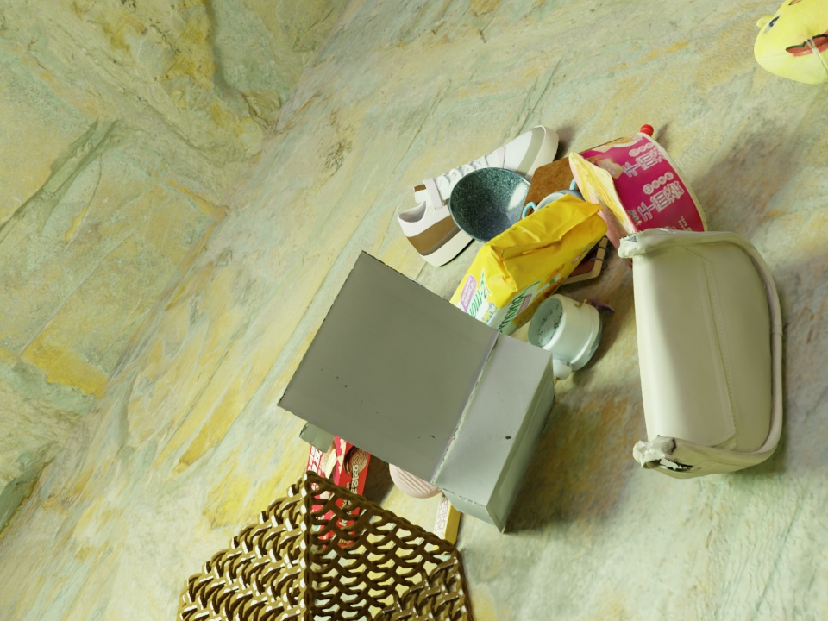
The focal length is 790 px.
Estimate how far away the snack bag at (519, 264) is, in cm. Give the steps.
Endpoints: (584, 201), (475, 319)
Actual span: about 18.3 cm
Span in pixels = sqrt((584 - 475)^2 + (319 - 201)^2) = 161 px
Depth = focal length * actual span / span in pixels = 790 * 18.3 / 161 = 89.8 cm
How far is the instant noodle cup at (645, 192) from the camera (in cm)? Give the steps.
Endpoints: (645, 124), (697, 231)
Actual span: about 13.0 cm
Span in pixels = sqrt((697 - 645)^2 + (231 - 124)^2) = 119 px
Depth = focal length * actual span / span in pixels = 790 * 13.0 / 119 = 86.3 cm
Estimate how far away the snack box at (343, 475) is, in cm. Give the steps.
Endpoints: (341, 438), (342, 527)
Actual span: about 12.1 cm
Span in pixels = sqrt((342 - 341)^2 + (527 - 438)^2) = 89 px
Depth = focal length * actual span / span in pixels = 790 * 12.1 / 89 = 107.4 cm
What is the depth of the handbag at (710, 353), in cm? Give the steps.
Endpoints: (694, 232), (712, 475)
Actual span: about 21.6 cm
Span in pixels = sqrt((712 - 694)^2 + (475 - 232)^2) = 244 px
Depth = focal length * actual span / span in pixels = 790 * 21.6 / 244 = 69.9 cm
